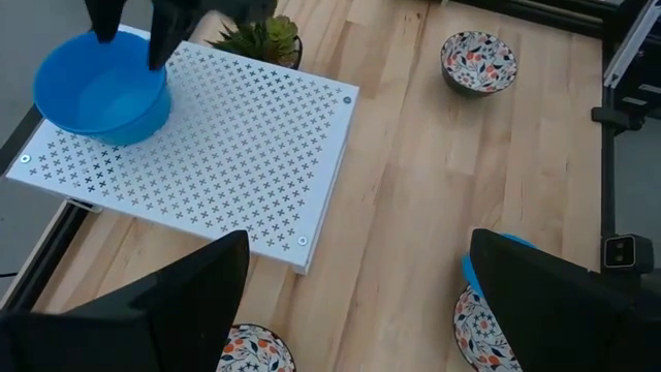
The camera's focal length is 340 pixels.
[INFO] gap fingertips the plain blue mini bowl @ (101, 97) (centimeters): 38.6
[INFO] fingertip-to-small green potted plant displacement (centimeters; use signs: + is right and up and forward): (-10.7, 9.2, 41.2)
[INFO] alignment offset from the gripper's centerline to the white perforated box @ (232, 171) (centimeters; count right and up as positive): (-11.8, -4.7)
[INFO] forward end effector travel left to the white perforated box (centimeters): 24.3
